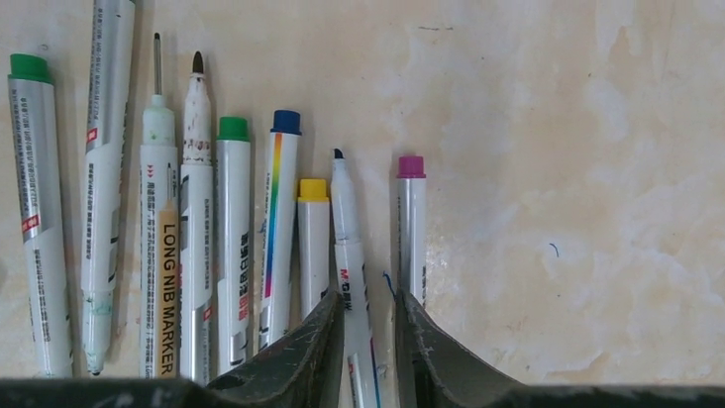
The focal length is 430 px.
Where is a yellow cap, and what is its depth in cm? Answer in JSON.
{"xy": [312, 185], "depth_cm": 14.5}
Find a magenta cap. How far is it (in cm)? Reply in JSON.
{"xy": [411, 163], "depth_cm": 15.0}
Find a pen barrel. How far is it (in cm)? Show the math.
Position in the image: (157, 155)
Opposite edges: (141, 261), (177, 261)
Apparent span = 177 - 141 = 36 px
Physical span ≈ 1.1 cm
Depth = focal length · physical span / apparent span = 430 · 1.1 / 36 = 13.1 cm
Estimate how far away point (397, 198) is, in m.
0.158
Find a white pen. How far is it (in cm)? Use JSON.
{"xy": [108, 167], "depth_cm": 13.5}
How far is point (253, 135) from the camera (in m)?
0.147
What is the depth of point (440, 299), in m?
0.166
